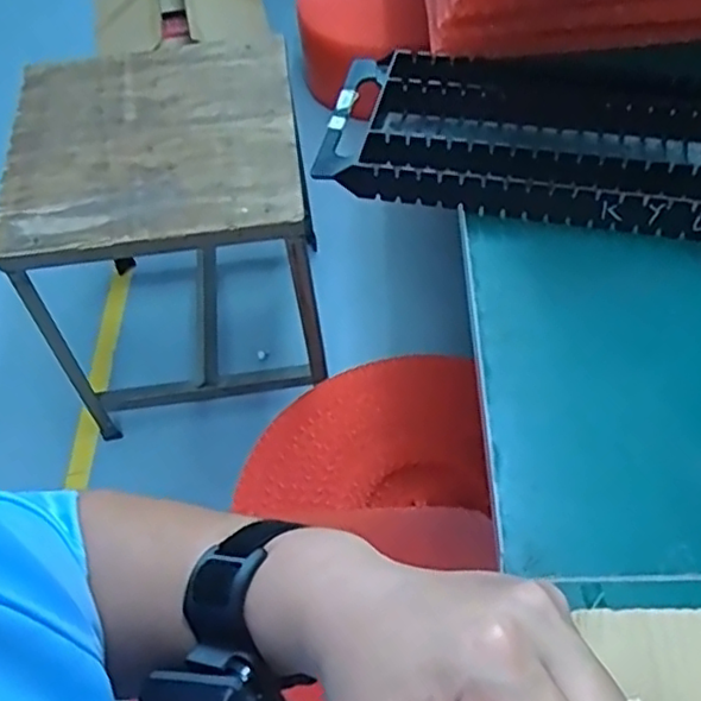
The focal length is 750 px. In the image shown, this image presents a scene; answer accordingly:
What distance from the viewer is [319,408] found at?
1095mm

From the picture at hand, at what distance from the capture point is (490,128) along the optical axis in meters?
0.593

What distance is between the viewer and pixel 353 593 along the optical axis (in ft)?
0.903

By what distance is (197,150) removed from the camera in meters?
1.028

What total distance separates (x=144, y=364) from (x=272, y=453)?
0.612 metres

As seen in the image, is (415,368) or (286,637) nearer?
(286,637)

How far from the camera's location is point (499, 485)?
1.372 feet

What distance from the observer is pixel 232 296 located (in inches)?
59.13

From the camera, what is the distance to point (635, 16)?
1.996 ft

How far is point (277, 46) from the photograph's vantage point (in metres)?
1.153

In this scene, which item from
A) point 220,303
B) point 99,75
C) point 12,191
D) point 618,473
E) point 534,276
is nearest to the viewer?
point 618,473

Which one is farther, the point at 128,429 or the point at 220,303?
the point at 220,303

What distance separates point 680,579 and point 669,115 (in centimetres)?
35.1

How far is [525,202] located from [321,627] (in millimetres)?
356

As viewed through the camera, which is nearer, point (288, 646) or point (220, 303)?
point (288, 646)

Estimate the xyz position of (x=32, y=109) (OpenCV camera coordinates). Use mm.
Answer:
(-466, -352, 1105)

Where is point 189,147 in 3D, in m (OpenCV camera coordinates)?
(-0.222, -0.279, 1.040)

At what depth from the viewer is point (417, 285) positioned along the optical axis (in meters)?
1.377

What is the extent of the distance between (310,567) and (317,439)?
777 millimetres

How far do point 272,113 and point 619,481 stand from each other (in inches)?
32.74

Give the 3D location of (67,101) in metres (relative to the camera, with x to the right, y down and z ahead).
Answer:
(-0.417, -0.365, 1.109)

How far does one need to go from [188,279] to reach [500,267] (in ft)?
3.455

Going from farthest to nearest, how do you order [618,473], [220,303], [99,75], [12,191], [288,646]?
[220,303]
[99,75]
[12,191]
[618,473]
[288,646]
